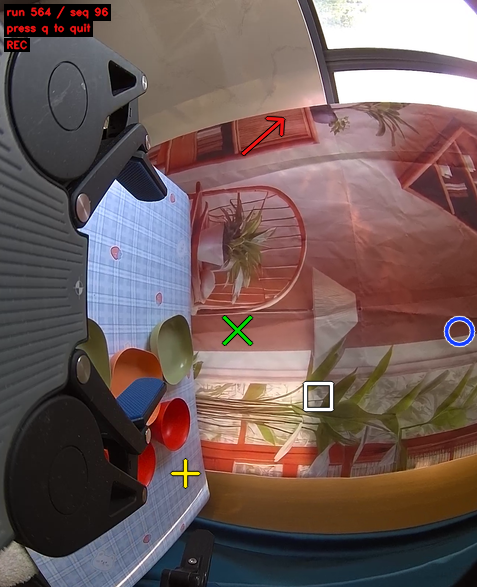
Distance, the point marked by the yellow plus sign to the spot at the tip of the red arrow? Close to 114.2 cm.
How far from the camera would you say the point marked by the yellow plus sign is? That's 58.5 cm.
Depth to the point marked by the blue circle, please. Around 54.2 cm.
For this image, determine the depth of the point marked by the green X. Estimated at 77.6 cm.
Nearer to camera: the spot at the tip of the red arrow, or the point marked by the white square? The point marked by the white square is closest.
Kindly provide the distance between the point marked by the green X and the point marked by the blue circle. Roughly 64.4 cm in a straight line.
